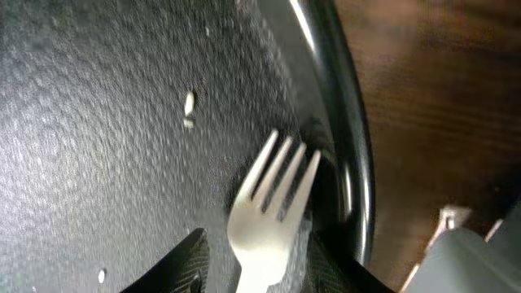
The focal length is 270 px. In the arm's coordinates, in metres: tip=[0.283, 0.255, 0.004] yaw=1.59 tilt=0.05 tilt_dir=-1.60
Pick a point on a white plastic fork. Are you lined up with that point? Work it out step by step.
White plastic fork: at (264, 220)
Where the gripper would land: (257, 243)
Gap right in the image ≈ 0.002 m
Gap up in the image ≈ 0.009 m
Image right, in the arm's axes = (cos(yaw), sin(yaw)) = (cos(1.59), sin(1.59)) = (-0.019, 1.000)
Image up, in the arm's axes = (-sin(yaw), cos(yaw)) = (-1.000, -0.019)
Move = gap right × image right + gap up × image up = 0.002 × (-0.019, 1.000) + 0.009 × (-1.000, -0.019) = (-0.009, 0.002) m
Goal = tip + move = (0.283, 0.255) + (-0.009, 0.002) = (0.274, 0.257) m
Distance to move = √((-0.009)² + 0.002²) = 0.009 m
Lined up (within 0.02 m)? 0.009 < 0.02, so yes
